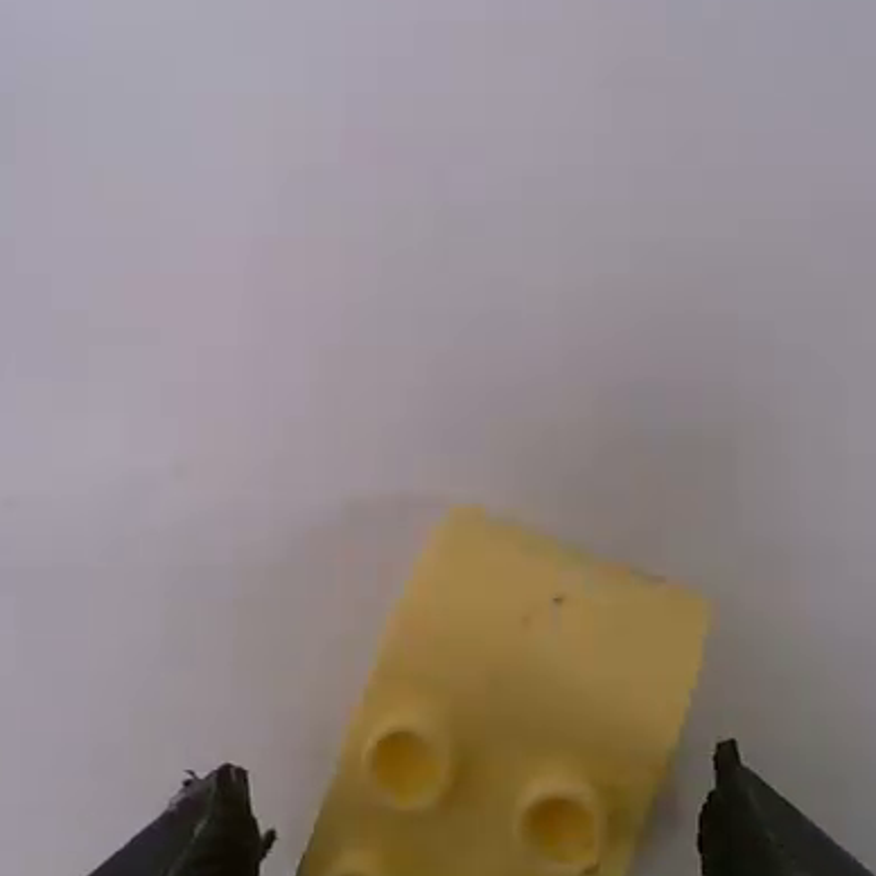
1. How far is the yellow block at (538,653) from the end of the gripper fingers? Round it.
I estimate 2 centimeters.
